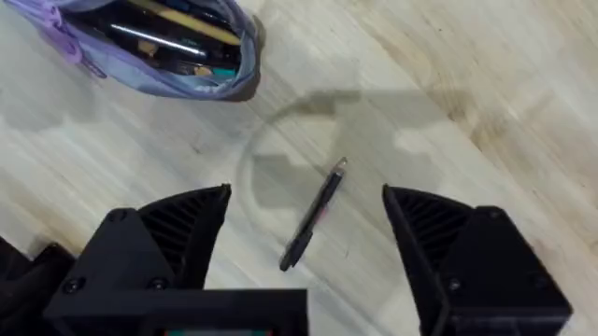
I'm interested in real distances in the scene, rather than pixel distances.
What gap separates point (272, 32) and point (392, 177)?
0.646 ft

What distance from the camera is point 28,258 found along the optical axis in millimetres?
407

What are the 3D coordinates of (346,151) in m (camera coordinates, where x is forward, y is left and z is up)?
(0.365, -0.046, 0.012)

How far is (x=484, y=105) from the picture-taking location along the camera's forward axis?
13.80 inches

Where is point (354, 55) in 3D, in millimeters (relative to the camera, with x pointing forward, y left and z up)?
(345, -52, 109)

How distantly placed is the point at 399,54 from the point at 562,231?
266 millimetres

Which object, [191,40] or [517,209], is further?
[517,209]

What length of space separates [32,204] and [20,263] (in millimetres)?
73

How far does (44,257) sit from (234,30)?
0.33 m

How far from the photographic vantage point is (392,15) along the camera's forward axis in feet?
1.10

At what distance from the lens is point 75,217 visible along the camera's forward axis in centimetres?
39.2

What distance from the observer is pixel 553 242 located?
0.38 m

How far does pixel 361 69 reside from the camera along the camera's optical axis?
34.8cm

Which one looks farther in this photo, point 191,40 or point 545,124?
point 545,124

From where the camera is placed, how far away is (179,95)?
0.28m

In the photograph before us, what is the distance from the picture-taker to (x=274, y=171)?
372 mm

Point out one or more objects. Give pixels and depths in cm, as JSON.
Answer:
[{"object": "black pen", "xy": [315, 215], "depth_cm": 37.5}]
